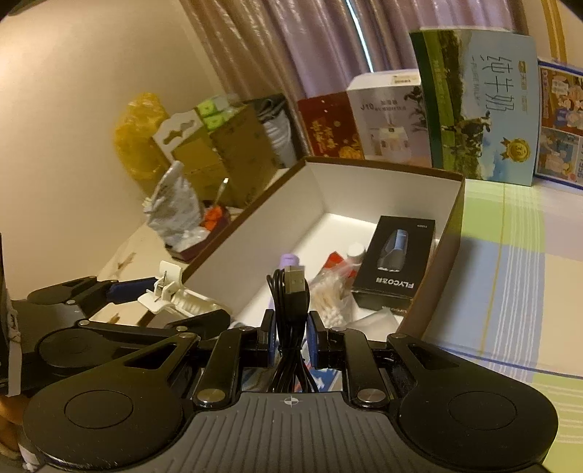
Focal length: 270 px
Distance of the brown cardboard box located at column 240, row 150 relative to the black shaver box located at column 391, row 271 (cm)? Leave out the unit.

103.3

